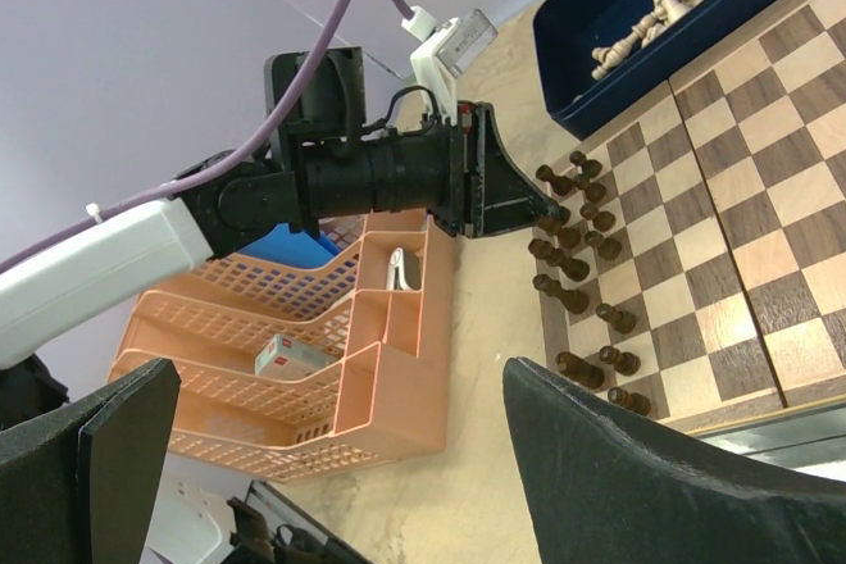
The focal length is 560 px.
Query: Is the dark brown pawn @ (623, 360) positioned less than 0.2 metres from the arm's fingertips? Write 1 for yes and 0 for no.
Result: 0
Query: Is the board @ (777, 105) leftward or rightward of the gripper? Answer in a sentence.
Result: The side of the gripper that the board @ (777, 105) is on is the right.
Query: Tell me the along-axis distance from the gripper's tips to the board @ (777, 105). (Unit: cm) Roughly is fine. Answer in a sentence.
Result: The approach-axis offset between the TCP and the board @ (777, 105) is 24 centimetres.
